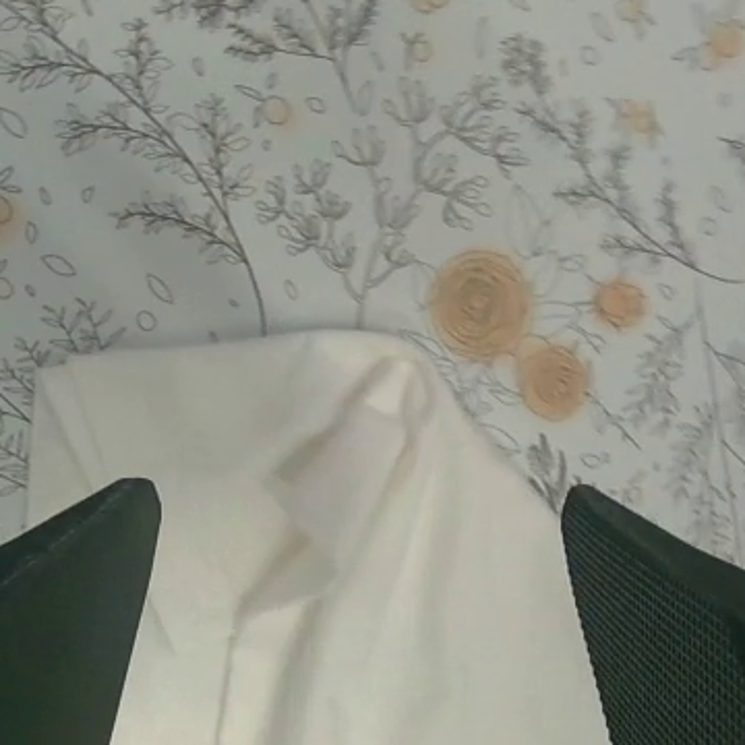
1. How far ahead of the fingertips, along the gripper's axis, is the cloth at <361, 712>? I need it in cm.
About 2.1cm
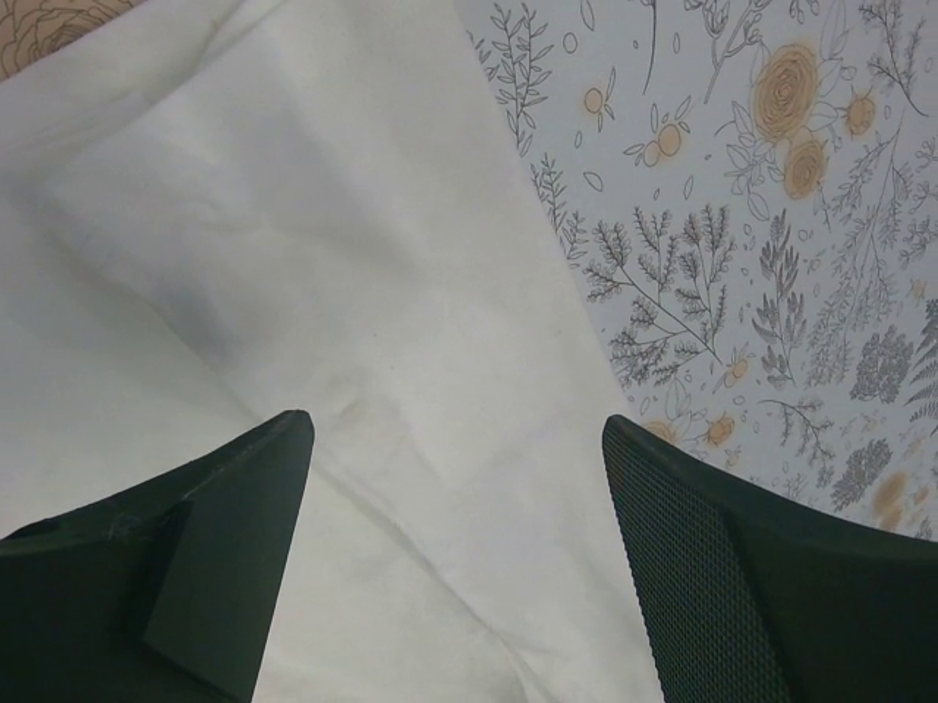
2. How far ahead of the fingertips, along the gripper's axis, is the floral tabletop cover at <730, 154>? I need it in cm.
About 14.6cm
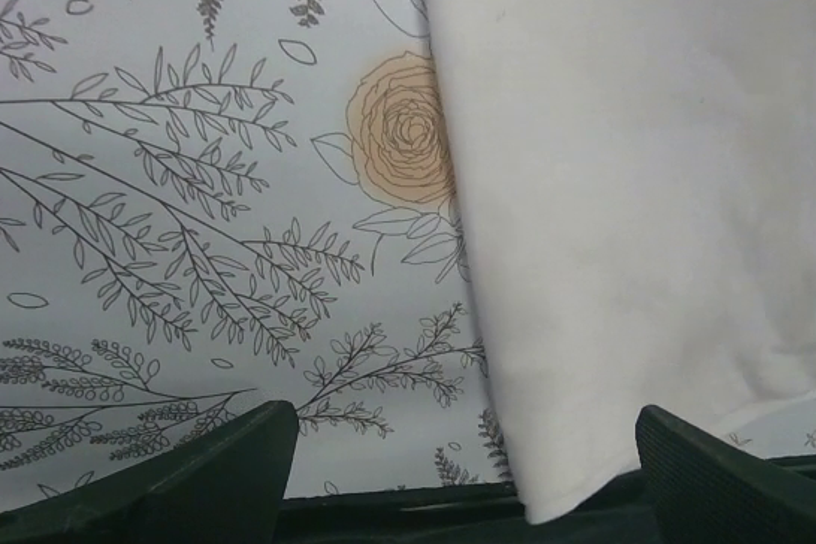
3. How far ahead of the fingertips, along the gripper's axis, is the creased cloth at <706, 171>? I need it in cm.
About 9.2cm
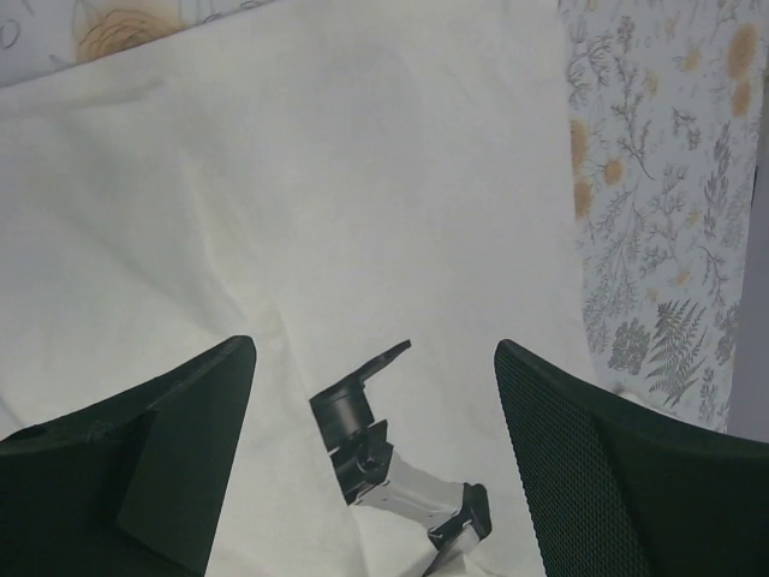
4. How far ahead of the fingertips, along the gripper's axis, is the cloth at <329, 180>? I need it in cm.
About 12.4cm
